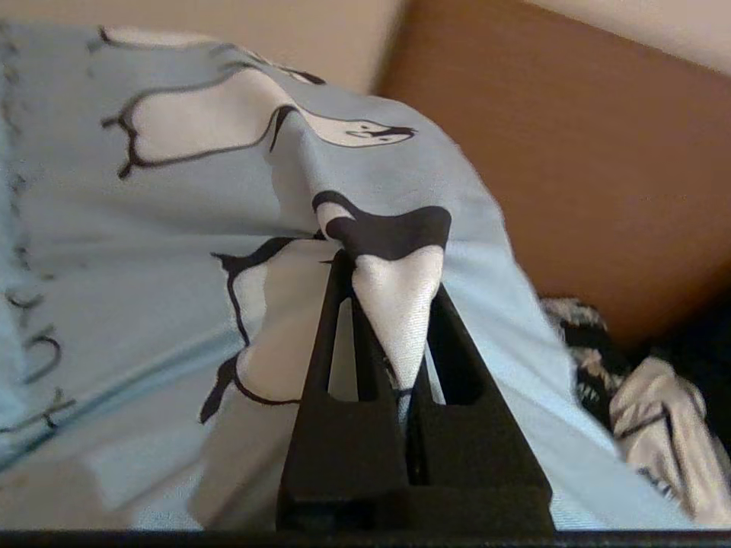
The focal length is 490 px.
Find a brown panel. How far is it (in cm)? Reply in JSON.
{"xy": [620, 167], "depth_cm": 67.8}
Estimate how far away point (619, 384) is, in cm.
81.3
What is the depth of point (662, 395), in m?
0.773
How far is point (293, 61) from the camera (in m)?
0.611
